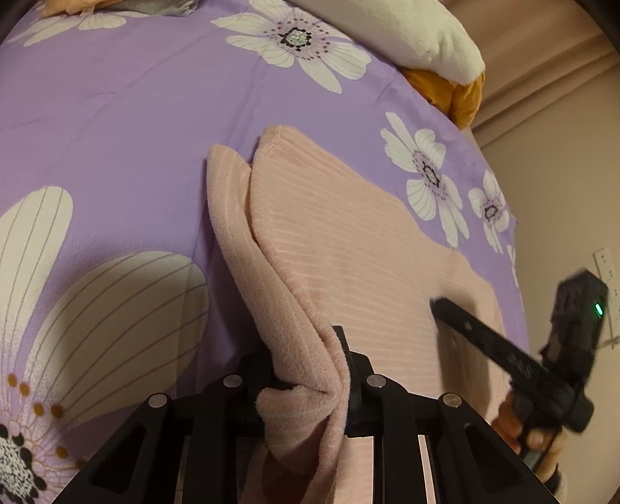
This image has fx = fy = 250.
Estimate how far the pink garment at (347, 242) lies from pixel (166, 301) in the physical scene. Answer: 10.9 cm
Does pixel (166, 301) fall at a range of less than 20 cm from the camera? Answer: yes
What distance separates pixel (388, 149) from the camera? Answer: 29.9 cm
Is the gap between the camera and the pink garment at (347, 242) smaller than 6 cm? Answer: no
I need to know: is the purple flowered bedsheet at (114, 131) over 26 cm from the camera? Answer: no
In this photo, does pixel (145, 193) lie less than 4.3 cm from the point the shot was taken from? Answer: no
Is the distance from the camera to pixel (318, 175) greater than the distance to pixel (404, 175)? Answer: no
